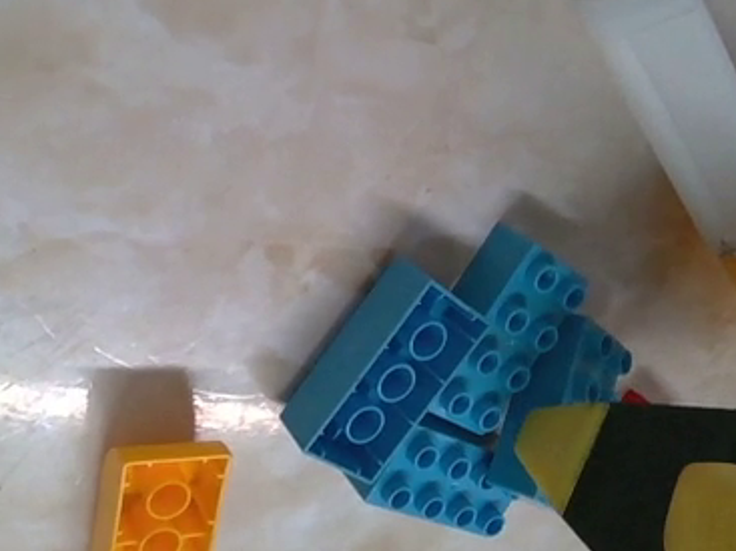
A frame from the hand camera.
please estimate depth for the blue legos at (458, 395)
approx. 25.9cm
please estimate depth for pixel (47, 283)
approx. 20.2cm
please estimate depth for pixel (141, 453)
approx. 21.6cm
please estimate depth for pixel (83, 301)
approx. 20.9cm
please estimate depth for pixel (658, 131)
approx. 24.6cm
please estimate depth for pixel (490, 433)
approx. 28.5cm
